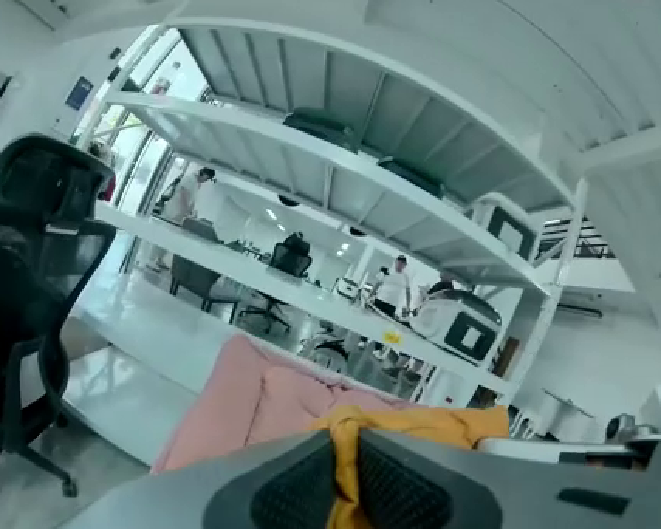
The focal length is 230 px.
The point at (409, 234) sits 1.021 m from the camera.
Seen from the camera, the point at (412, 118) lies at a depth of 0.880 m.
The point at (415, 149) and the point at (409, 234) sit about 0.436 m from each other.
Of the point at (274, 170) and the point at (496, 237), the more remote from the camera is the point at (274, 170).
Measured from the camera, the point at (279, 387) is 0.510 m away.
